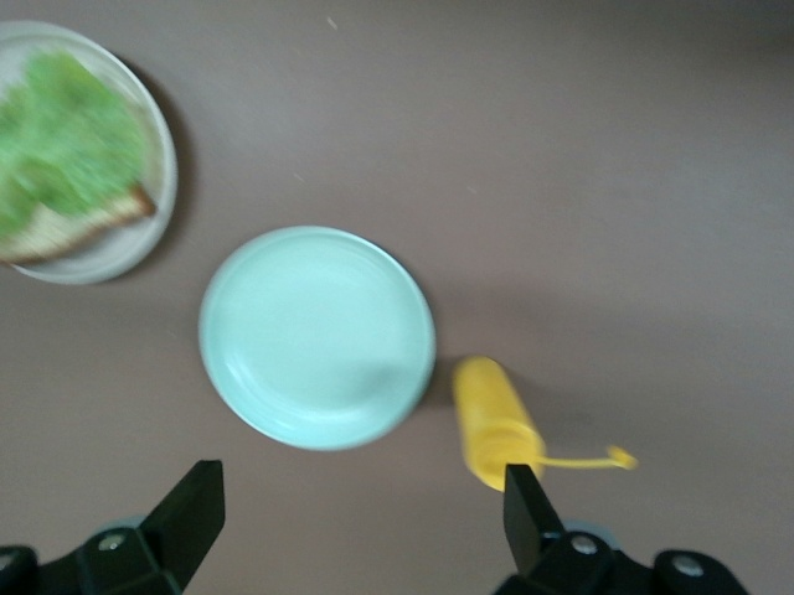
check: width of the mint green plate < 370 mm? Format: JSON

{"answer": true}

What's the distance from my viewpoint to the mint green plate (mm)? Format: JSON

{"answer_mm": 433}

